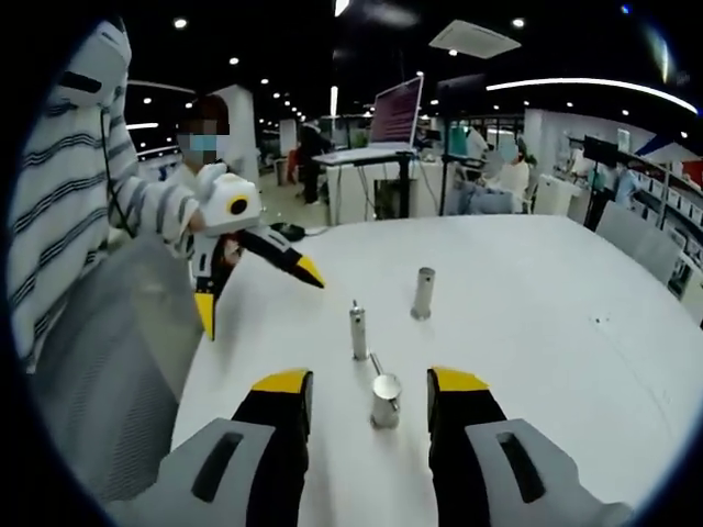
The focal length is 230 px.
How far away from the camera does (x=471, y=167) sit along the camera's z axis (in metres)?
2.756

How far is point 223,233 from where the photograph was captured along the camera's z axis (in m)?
0.246

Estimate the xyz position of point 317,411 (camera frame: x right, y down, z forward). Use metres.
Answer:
(-0.041, 0.131, 0.182)

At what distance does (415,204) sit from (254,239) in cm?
199.3

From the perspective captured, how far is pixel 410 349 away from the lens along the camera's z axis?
244 millimetres

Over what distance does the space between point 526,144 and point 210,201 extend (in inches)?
231.11

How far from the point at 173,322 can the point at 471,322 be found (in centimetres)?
39.8

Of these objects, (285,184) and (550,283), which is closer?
(550,283)

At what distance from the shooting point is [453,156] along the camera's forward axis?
160.6cm

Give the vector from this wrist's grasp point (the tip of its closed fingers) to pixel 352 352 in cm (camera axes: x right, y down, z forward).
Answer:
(-1.6, 3.1, 11.8)

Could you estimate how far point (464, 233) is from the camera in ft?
1.725

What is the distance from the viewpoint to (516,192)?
1.815 metres

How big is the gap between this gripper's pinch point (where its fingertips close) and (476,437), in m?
0.081

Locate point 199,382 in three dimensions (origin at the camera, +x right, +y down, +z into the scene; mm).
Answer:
(-186, 130, 192)

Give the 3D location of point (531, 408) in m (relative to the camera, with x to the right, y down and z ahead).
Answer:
(0.166, 0.139, 0.154)

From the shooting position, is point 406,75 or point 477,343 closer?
point 477,343

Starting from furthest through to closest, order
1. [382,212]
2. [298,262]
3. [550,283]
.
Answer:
[382,212] → [550,283] → [298,262]

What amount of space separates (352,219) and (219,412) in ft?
6.353

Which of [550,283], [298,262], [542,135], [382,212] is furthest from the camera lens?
[542,135]

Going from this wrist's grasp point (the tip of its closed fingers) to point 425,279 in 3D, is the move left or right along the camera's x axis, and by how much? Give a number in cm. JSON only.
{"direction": "right", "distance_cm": 6.7}

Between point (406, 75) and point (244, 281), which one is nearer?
point (244, 281)

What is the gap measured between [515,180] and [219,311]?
95.87 inches

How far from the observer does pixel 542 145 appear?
132.42 inches

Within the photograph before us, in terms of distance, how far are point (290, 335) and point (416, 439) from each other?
0.187 m

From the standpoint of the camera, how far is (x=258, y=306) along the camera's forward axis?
1.034ft

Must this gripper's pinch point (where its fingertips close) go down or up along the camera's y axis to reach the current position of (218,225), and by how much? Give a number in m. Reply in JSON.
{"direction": "up", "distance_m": 0.112}

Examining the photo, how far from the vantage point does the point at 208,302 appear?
196 mm
